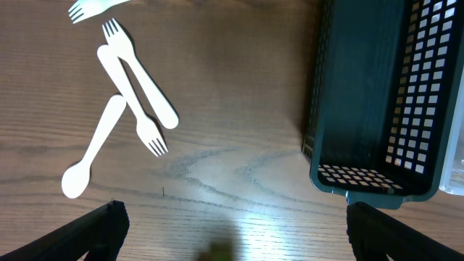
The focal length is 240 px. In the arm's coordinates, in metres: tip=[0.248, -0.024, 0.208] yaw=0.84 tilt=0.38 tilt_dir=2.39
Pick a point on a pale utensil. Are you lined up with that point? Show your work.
Pale utensil: pixel (76, 177)
Going straight down, the gripper lands at: (232, 143)
Error right in the picture ~ -0.213 m
Error up in the picture ~ -0.050 m
Picture right, in the arm's axes = (cos(yaw), sin(yaw)) = (cos(0.84), sin(0.84)) = (0.667, 0.745)
Picture up, in the arm's axes = (-sin(yaw), cos(yaw)) = (-0.745, 0.667)
Move = error right * picture right + error up * picture up = -0.213 * (0.667, 0.745) + (-0.050) * (-0.745, 0.667) = (-0.105, -0.192) m
New position = tip + move = (0.248, -0.024) + (-0.105, -0.192) = (0.143, -0.216) m
Distance to move = sqrt((-0.105)**2 + (-0.192)**2) = 0.219 m
Lined up (within 0.02 m)? 0.219 >= 0.02, so no
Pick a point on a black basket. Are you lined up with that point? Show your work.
Black basket: pixel (390, 51)
Going straight down, the gripper lands at: (232, 143)
Error right in the picture ~ 0.204 m
Error up in the picture ~ 0.122 m
Picture right, in the arm's axes = (cos(yaw), sin(yaw)) = (cos(0.84), sin(0.84)) = (0.667, 0.745)
Picture up, in the arm's axes = (-sin(yaw), cos(yaw)) = (-0.745, 0.667)
Move = error right * picture right + error up * picture up = 0.204 * (0.667, 0.745) + 0.122 * (-0.745, 0.667) = (0.045, 0.233) m
New position = tip + move = (0.248, -0.024) + (0.045, 0.233) = (0.293, 0.209) m
Distance to move = sqrt(0.045**2 + 0.233**2) = 0.237 m
Lined up (within 0.02 m)? 0.237 >= 0.02, so no
